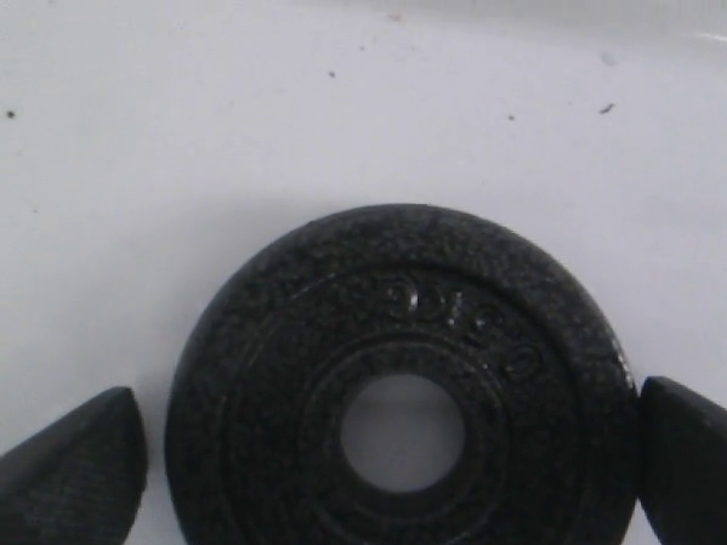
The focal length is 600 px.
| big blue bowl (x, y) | Big blue bowl not found. |
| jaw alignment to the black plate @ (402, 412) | 0.1 inches right, then 0.2 inches up. |
